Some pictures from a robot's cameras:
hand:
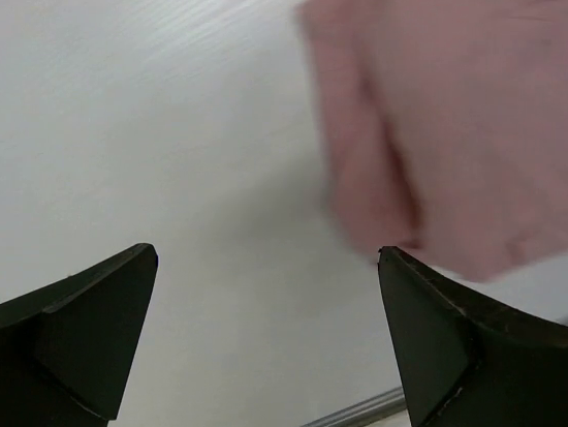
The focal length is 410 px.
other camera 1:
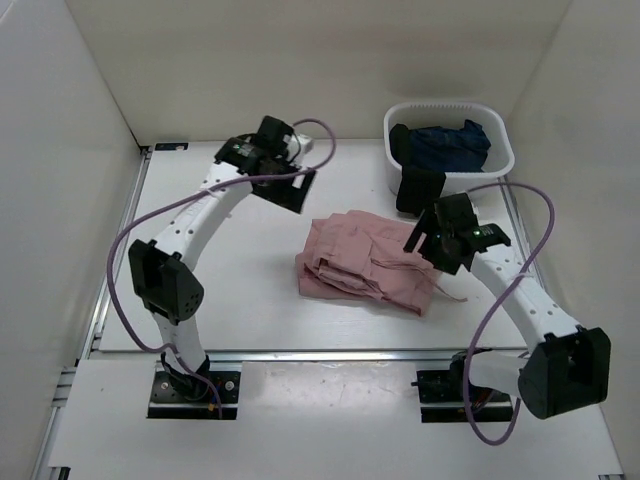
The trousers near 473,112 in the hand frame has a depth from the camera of 27 centimeters.
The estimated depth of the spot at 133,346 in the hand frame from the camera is 13 centimeters.
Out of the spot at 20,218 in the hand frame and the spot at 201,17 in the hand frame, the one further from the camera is the spot at 20,218 in the hand frame.
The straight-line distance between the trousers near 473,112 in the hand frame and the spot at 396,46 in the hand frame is 7 centimeters.
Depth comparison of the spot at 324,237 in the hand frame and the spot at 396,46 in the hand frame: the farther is the spot at 324,237 in the hand frame.
